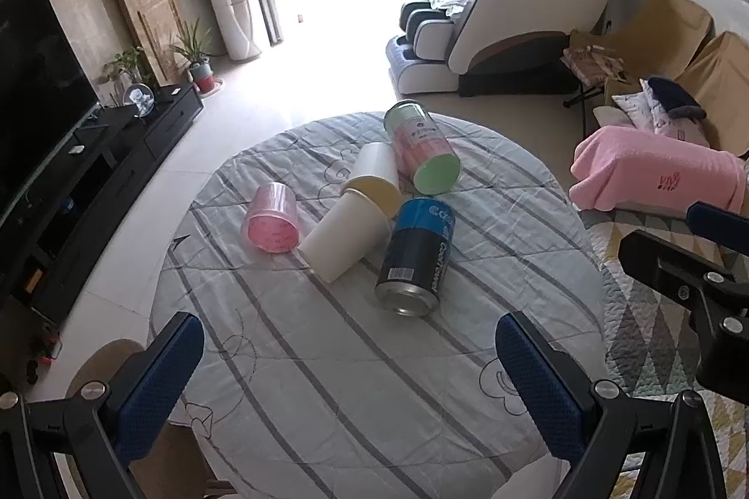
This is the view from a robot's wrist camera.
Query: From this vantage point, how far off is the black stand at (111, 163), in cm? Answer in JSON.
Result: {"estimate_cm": 144.3}
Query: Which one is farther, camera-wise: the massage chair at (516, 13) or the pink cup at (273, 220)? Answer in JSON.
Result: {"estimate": "massage chair"}
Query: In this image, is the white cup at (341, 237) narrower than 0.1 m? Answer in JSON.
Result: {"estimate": true}
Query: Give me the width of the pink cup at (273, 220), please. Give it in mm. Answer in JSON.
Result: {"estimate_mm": 62}
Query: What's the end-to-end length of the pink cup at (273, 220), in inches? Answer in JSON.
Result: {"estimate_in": 3.5}
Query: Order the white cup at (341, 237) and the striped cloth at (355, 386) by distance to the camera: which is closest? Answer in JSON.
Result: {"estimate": "striped cloth"}
